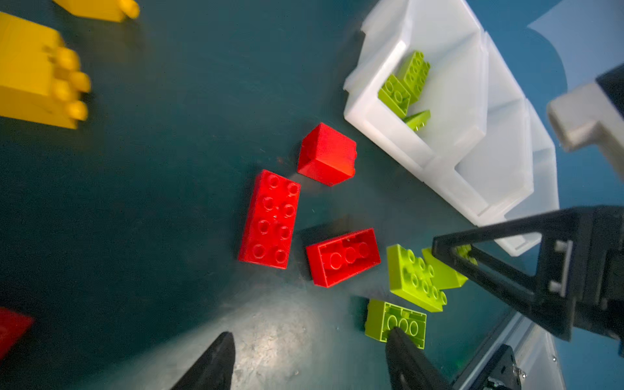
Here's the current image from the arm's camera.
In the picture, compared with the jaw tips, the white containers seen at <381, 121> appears higher.
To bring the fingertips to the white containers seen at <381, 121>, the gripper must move 2.7 in to the right, 2.6 in up and 5.8 in forward.
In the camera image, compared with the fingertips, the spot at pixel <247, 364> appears lower.
